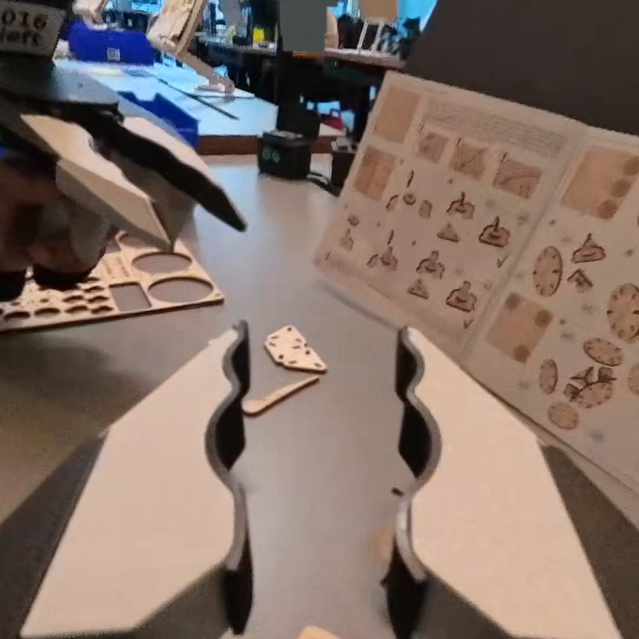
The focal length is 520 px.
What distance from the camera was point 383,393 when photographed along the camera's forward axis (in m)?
0.339

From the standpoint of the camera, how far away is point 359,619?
0.649 feet

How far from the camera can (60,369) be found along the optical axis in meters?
0.336

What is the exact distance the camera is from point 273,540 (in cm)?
22.9

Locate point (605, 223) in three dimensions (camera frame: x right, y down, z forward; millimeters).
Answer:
(168, -53, 312)

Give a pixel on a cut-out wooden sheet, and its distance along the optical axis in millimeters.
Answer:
(106, 300), 424 millimeters

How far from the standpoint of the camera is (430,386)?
106 mm

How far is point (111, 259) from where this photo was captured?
48.8cm

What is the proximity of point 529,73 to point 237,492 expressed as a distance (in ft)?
1.344

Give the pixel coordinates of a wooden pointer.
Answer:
(278, 394)

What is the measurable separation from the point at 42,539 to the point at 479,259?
0.343 metres

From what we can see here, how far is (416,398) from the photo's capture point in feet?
0.337

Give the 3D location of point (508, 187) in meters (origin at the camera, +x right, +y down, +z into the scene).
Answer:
(0.126, -0.084, 0.359)

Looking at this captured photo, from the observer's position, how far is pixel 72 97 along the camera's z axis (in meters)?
0.300

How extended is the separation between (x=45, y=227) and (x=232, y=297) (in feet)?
0.531

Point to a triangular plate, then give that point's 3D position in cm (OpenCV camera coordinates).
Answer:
(295, 349), at (-1.6, 2.5, 37.5)
